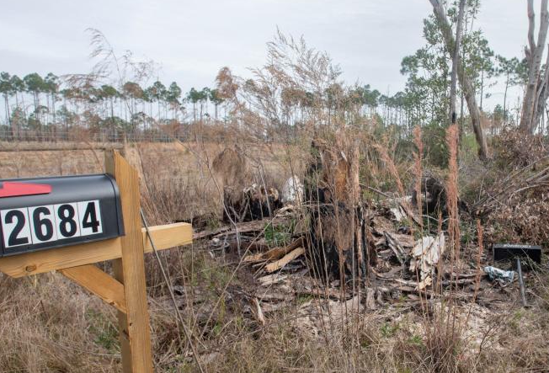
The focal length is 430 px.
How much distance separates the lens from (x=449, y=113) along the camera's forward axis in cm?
1113

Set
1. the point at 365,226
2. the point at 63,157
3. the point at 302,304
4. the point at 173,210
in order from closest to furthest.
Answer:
the point at 302,304 → the point at 365,226 → the point at 173,210 → the point at 63,157

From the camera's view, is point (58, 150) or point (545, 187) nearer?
point (545, 187)

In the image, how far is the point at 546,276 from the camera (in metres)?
4.06

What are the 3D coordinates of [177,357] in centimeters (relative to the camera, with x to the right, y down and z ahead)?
(-57, 101, 260)

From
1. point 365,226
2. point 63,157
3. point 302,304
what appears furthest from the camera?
point 63,157

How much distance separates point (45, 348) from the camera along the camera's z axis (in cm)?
270

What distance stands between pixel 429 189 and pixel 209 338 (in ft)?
14.3

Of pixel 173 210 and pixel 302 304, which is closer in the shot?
pixel 302 304

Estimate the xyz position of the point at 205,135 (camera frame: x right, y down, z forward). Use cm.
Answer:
(-82, -61, 530)

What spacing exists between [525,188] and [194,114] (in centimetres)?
453

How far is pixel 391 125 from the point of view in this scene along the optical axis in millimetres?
7441

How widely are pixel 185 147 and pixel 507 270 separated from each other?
389 cm

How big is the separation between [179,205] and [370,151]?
8.41 feet

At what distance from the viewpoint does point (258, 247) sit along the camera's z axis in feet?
16.6

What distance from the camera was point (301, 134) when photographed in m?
3.67

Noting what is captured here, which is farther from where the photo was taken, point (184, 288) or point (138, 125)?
point (138, 125)

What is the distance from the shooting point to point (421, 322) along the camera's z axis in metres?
3.04

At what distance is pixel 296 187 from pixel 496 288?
2235mm

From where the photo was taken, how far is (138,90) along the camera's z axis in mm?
5055

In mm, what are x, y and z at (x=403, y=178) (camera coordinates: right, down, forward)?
(1845, -120, 5971)

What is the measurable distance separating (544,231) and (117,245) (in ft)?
17.5

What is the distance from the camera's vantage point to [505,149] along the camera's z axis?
7378 millimetres
